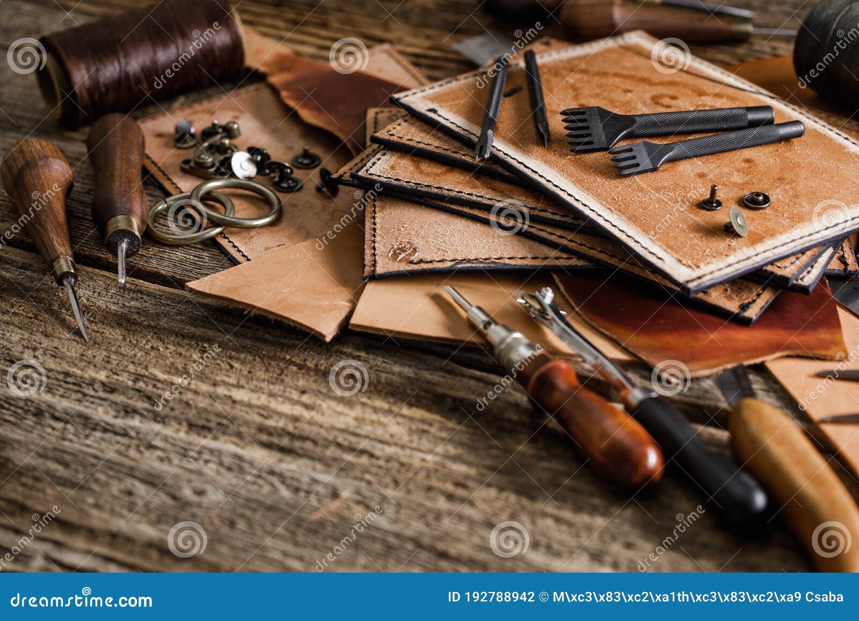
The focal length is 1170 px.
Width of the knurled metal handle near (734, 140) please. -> Roughly 0.3 in.
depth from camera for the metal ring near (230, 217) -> Approximately 22.2 in.
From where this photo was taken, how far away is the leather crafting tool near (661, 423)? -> It's 18.0 in away.
